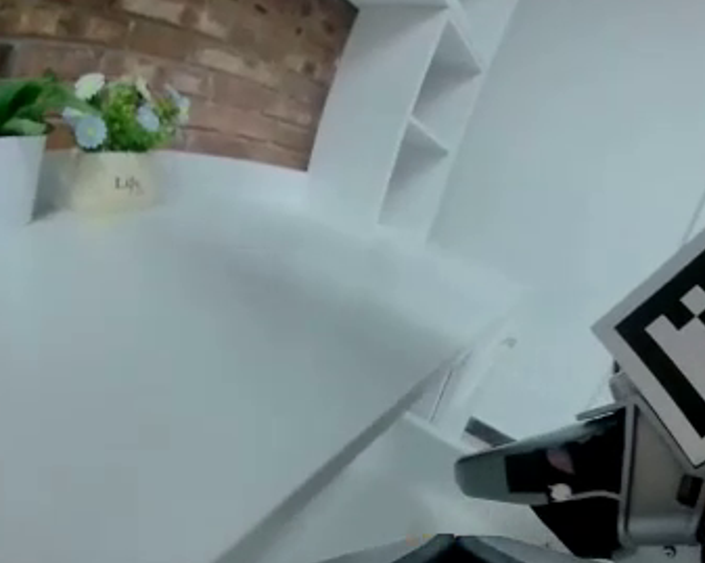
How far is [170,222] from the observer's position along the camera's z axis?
16.28 inches

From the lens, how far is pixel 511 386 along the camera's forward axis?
1.064m

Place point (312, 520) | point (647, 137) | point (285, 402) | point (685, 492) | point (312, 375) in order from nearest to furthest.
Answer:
point (685, 492) < point (285, 402) < point (312, 375) < point (312, 520) < point (647, 137)

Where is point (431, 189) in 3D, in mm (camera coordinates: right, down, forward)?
(213, -267, 908)

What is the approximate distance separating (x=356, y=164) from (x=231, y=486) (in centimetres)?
72.0

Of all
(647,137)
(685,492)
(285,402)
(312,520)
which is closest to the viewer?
(685,492)

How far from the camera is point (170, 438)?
4.31 inches

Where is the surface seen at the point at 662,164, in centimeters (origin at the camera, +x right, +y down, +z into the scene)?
(93.4, -47.1, 74.5)

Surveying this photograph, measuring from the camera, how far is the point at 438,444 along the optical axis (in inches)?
11.64

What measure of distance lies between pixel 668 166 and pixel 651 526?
1.220 m

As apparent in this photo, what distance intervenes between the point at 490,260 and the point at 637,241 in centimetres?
51.3

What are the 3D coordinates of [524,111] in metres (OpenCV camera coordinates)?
(0.531, -0.615, 0.982)

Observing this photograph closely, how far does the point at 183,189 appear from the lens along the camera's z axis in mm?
601

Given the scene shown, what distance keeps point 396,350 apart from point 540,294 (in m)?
0.991

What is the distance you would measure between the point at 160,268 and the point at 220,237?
127mm

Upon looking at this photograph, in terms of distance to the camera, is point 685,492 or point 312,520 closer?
point 685,492

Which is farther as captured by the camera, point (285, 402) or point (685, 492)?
point (285, 402)

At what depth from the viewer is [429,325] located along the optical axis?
279 millimetres

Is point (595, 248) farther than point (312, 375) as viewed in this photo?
Yes

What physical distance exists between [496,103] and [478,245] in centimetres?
51.0

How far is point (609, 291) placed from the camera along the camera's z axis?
860 mm

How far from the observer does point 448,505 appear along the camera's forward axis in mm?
291

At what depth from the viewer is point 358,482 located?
312 mm
